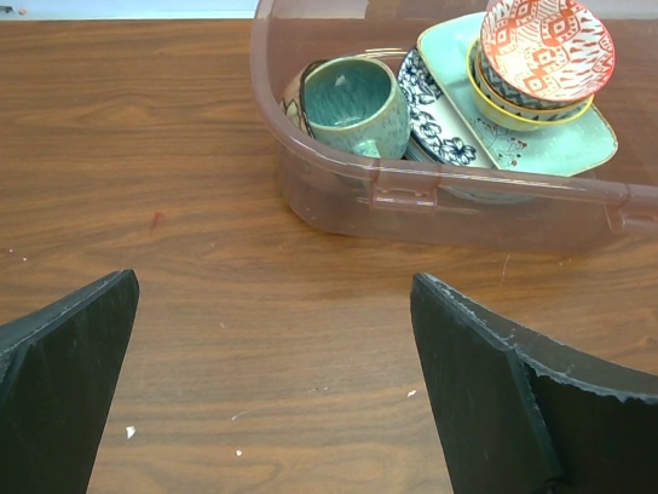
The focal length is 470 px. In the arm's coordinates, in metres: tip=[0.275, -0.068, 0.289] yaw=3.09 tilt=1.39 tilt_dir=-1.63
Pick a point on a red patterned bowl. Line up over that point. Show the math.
Red patterned bowl: pixel (544, 42)
Going straight down, the gripper lands at: (268, 413)
Error right in the image ≈ 0.259 m
Error up in the image ≈ 0.315 m
Image right, in the arm's axes = (cos(yaw), sin(yaw)) = (cos(3.09), sin(3.09)) = (-0.999, 0.052)
Image up, in the arm's axes = (-sin(yaw), cos(yaw)) = (-0.052, -0.999)
Move = error right * image right + error up * image up = 0.259 * (-0.999, 0.052) + 0.315 * (-0.052, -0.999) = (-0.275, -0.301) m
Goal = tip + move = (0.275, -0.068) + (-0.275, -0.301) = (0.000, -0.369) m
Length of the move = sqrt((-0.275)^2 + (-0.301)^2) = 0.408 m
Lined up before the move (within 0.02 m)? 0.408 >= 0.02, so no
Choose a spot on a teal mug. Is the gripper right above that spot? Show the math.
Teal mug: pixel (356, 109)
Going straight down, the gripper lands at: (268, 413)
Error right in the image ≈ 0.078 m
Error up in the image ≈ 0.260 m
Image right, in the arm's axes = (cos(yaw), sin(yaw)) = (cos(3.09), sin(3.09)) = (-0.999, 0.052)
Image up, in the arm's axes = (-sin(yaw), cos(yaw)) = (-0.052, -0.999)
Move = error right * image right + error up * image up = 0.078 * (-0.999, 0.052) + 0.260 * (-0.052, -0.999) = (-0.091, -0.256) m
Goal = tip + move = (0.275, -0.068) + (-0.091, -0.256) = (0.184, -0.324) m
Length of the move = sqrt((-0.091)^2 + (-0.256)^2) = 0.272 m
Lined up (within 0.02 m)? 0.272 >= 0.02, so no
